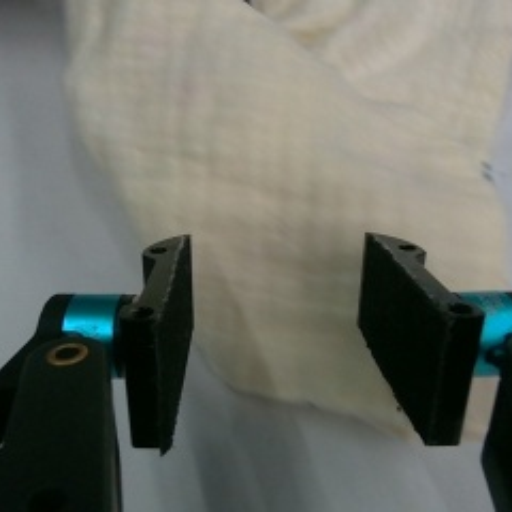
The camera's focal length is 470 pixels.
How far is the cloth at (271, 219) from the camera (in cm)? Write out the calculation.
Physical size ≈ 12.2 cm
Opposite edges: (133, 219), (504, 219)
Apparent size = 504 − 133 = 371 px
Depth = focal length × physical size / apparent size = 470 × 12.2 / 371 = 15.5 cm
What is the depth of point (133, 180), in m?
0.168
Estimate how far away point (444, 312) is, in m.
0.069
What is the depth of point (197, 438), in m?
0.124
